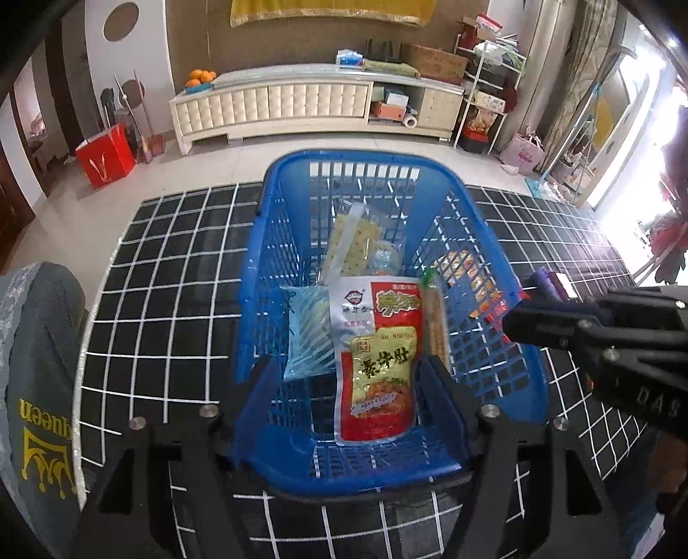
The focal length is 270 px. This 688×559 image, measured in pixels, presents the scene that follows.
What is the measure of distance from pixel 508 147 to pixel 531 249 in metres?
1.605

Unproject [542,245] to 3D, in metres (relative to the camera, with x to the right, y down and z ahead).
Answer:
(0.361, -0.080, 0.387)

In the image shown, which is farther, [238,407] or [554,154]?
[554,154]

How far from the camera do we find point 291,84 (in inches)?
42.04

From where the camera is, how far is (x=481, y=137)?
1.395 metres

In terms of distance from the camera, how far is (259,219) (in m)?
0.170

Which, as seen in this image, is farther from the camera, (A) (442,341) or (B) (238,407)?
(A) (442,341)

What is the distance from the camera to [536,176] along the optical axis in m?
1.475

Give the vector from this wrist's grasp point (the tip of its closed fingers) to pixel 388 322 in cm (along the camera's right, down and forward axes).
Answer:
(3.2, -0.8, 7.5)

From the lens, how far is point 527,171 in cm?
145.3

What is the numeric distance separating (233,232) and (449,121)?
167.1 cm

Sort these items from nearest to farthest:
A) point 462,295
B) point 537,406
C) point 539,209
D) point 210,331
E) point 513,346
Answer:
point 537,406
point 513,346
point 462,295
point 210,331
point 539,209

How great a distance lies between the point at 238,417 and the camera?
0.230ft

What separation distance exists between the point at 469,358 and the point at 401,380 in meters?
0.059

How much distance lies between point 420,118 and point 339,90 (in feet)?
1.792

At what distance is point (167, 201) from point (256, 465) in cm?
45.4

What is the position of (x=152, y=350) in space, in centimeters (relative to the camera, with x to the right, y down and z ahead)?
(-22.3, 7.0, 23.3)

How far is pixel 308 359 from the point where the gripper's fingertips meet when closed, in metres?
0.085

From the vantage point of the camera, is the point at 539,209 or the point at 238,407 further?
the point at 539,209

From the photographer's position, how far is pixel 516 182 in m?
1.379

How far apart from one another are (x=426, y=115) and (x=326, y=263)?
1.590m

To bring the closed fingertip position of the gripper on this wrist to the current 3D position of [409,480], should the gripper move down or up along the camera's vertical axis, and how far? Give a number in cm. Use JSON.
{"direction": "down", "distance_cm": 5.2}

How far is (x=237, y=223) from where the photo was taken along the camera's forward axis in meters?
0.343

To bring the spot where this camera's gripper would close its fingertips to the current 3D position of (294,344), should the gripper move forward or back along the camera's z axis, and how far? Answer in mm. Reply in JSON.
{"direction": "forward", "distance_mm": 81}

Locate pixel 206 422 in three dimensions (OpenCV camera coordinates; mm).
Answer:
(-44, 42, 66)

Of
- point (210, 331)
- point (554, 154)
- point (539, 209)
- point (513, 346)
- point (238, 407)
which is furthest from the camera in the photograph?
point (554, 154)

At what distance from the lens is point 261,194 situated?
186 mm
